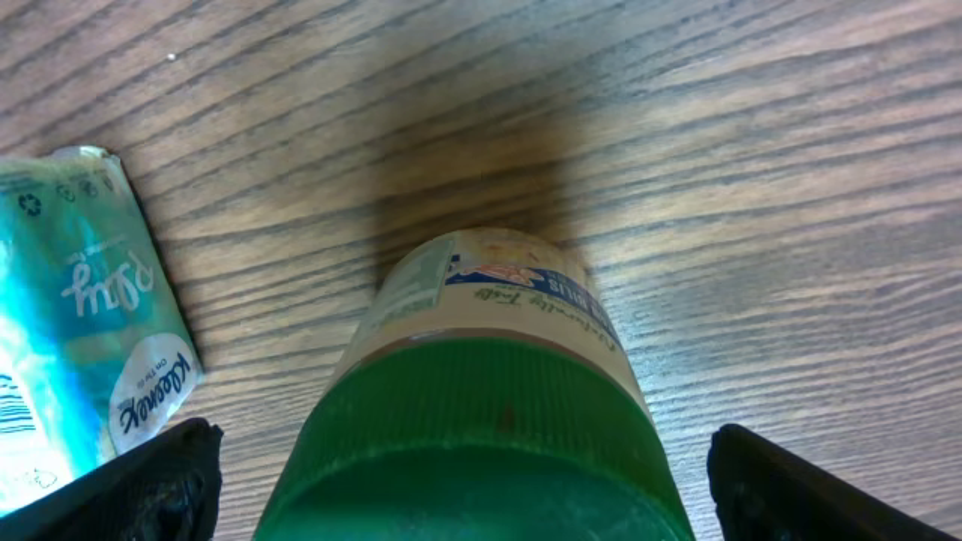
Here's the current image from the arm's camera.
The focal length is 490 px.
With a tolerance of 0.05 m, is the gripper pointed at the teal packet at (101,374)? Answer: no
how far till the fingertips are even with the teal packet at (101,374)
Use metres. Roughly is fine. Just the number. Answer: 0.02
